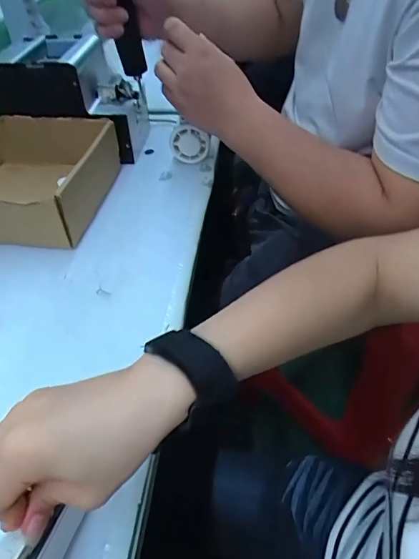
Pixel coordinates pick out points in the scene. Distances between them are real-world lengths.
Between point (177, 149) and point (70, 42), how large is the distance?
0.230m

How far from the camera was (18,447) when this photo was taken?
0.199 meters

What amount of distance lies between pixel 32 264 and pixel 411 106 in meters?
0.405

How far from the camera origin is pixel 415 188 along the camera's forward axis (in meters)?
0.360

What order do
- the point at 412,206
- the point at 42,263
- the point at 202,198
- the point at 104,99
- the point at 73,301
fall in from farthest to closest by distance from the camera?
the point at 104,99 → the point at 202,198 → the point at 42,263 → the point at 73,301 → the point at 412,206

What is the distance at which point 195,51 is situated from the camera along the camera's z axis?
1.513ft

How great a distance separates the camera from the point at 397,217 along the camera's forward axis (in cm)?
38.7

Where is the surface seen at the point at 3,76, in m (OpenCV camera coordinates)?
(-0.266, -0.262, 0.532)

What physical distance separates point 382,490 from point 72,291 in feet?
1.245

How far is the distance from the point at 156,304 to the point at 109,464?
211mm

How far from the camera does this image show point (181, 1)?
786 millimetres

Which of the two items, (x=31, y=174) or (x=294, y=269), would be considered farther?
(x=31, y=174)

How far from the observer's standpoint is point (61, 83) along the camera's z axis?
527 millimetres

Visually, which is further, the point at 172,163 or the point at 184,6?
the point at 184,6

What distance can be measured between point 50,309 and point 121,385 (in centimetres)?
20.9

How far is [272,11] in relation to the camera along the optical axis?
0.673 m

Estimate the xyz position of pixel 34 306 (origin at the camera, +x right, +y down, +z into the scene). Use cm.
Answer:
(-17.7, 2.7, 41.6)

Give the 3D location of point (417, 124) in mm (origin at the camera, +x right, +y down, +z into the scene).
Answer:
(172, -129, 341)

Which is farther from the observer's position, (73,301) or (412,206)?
(73,301)

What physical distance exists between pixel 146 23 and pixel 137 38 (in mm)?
34

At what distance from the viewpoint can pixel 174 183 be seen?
559mm

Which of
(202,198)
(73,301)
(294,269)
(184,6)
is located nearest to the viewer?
(294,269)

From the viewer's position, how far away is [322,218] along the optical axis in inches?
17.09
